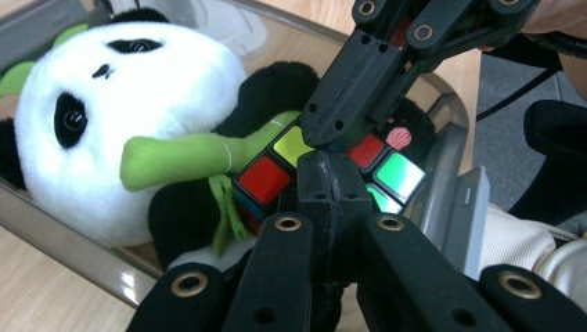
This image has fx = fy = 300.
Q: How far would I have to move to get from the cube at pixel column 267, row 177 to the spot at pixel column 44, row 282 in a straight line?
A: My estimate is 21.0 cm.
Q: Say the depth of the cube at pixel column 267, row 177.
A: 10.0 cm or so.
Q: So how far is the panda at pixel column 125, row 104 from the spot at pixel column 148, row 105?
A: 1.0 cm
